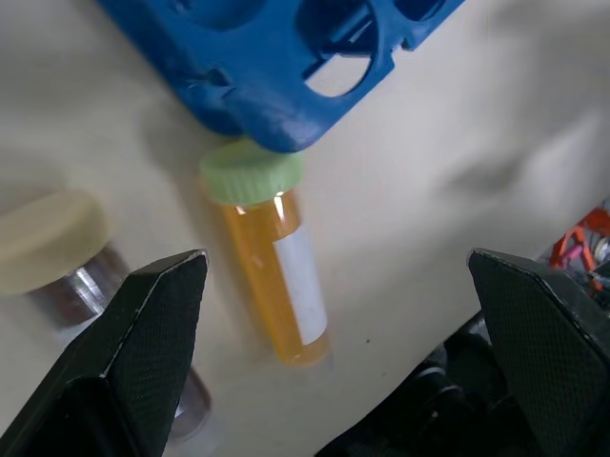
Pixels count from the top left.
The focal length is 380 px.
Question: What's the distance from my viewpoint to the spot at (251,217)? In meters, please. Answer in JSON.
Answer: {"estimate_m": 0.137}

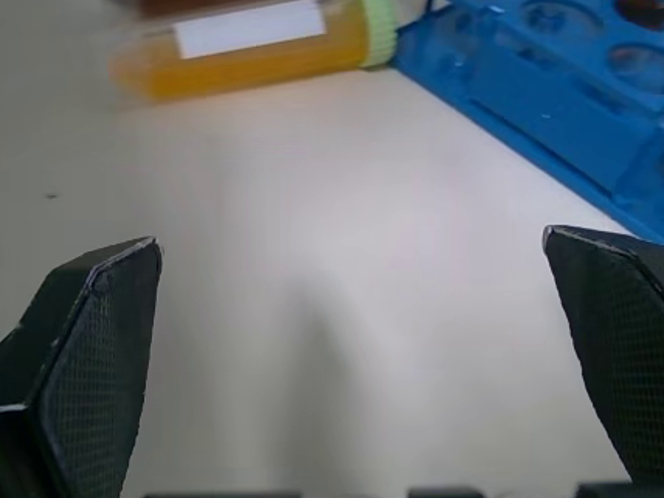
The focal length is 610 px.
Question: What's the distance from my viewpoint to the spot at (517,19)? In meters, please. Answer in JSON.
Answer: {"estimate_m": 0.208}

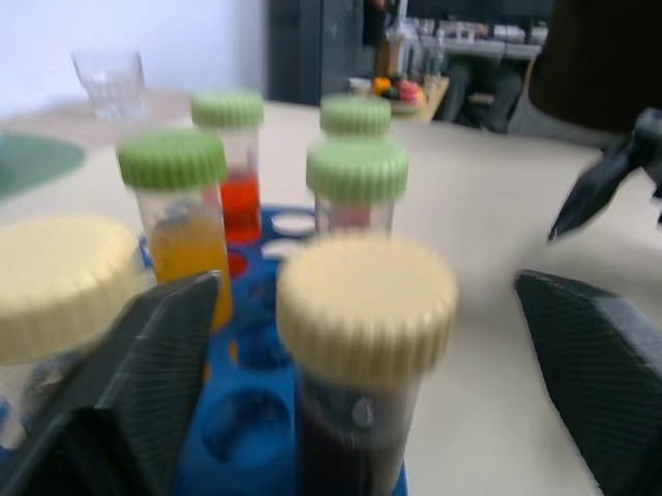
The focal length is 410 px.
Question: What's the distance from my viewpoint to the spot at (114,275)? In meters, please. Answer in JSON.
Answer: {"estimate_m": 0.095}

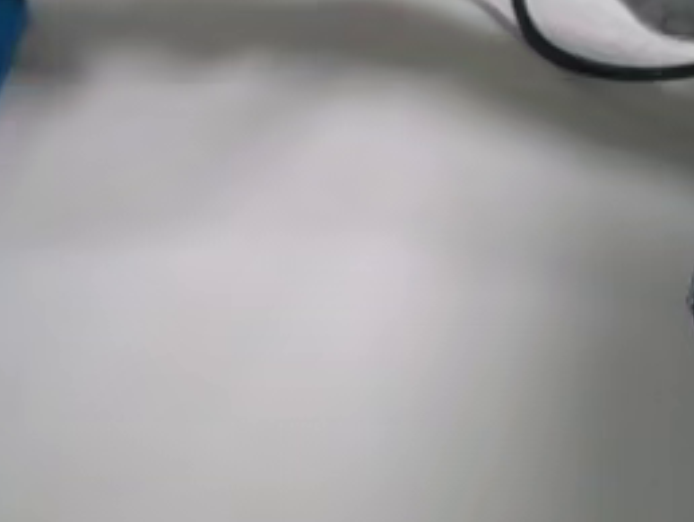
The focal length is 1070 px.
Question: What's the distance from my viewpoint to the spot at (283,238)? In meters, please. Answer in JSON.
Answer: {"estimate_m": 0.270}

